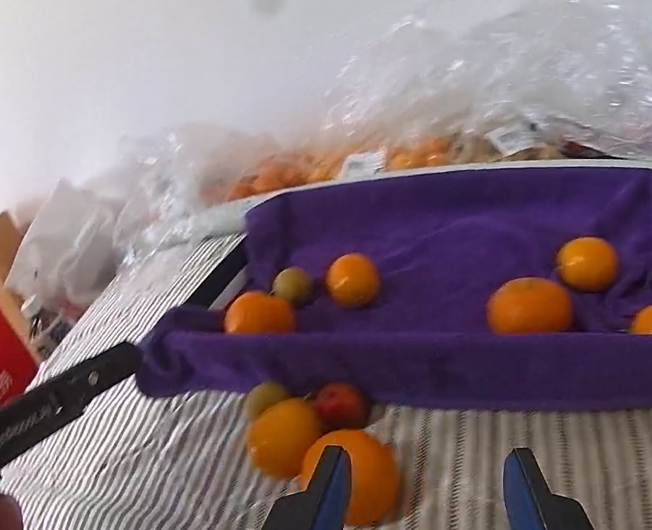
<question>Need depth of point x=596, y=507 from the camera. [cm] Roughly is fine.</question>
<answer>about 13 centimeters</answer>
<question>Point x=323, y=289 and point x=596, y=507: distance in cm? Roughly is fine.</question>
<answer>about 23 centimeters</answer>
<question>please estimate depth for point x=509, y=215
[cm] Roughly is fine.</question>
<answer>about 32 centimeters</answer>
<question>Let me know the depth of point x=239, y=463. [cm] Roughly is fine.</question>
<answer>about 21 centimeters</answer>
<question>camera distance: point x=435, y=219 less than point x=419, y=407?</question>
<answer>no</answer>
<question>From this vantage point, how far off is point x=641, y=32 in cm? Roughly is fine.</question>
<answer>about 27 centimeters</answer>
